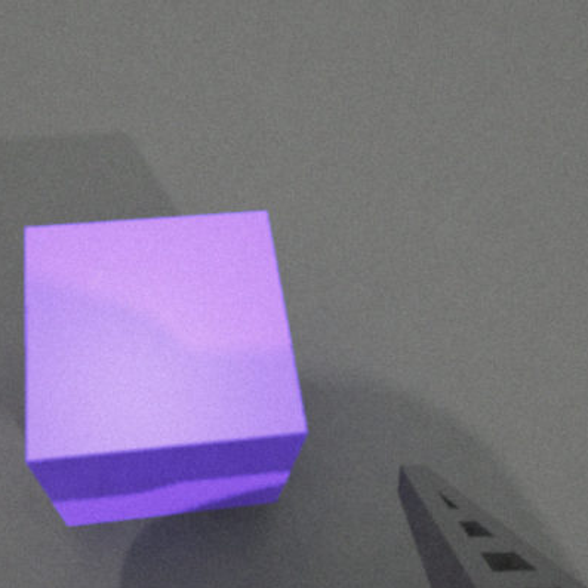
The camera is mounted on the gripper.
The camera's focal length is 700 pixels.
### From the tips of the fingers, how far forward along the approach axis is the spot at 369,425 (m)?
0.039 m

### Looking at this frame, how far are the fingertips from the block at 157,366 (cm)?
2.2 cm

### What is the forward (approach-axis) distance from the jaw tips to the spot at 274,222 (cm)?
8.1 cm

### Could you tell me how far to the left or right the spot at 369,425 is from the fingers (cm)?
right: 4.5 cm

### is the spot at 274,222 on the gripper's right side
yep

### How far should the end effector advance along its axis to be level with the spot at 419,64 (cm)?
12.9 cm

